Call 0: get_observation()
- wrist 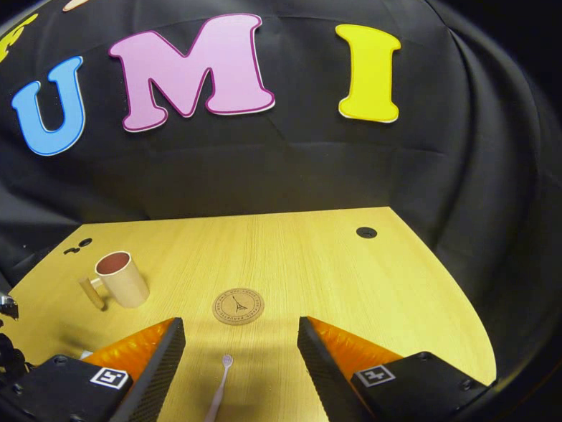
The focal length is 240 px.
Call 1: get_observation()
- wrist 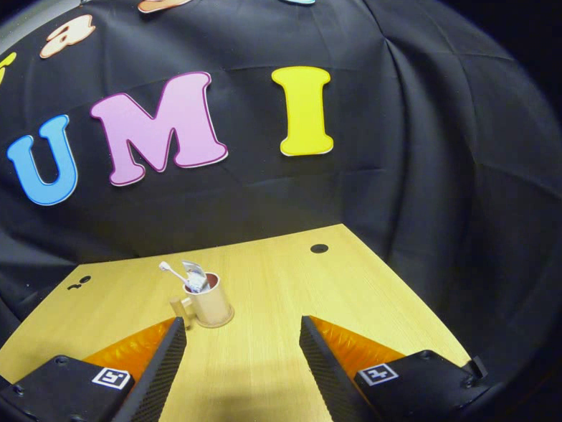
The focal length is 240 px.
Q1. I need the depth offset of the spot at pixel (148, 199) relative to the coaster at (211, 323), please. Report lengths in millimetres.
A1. The spot at pixel (148, 199) is 203 mm farther back.

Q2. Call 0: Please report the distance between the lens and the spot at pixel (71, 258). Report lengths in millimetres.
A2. Around 458 mm.

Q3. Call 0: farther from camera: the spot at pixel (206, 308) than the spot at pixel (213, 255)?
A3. no

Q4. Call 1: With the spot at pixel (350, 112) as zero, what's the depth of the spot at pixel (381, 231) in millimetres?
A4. By about 165 mm.

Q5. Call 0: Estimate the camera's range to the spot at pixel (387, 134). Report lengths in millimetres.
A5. Roughly 545 mm.

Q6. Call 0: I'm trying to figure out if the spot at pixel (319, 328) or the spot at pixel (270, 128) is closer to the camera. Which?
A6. The spot at pixel (319, 328).

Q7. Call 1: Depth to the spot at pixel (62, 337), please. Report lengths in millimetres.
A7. Somewhere near 294 mm.

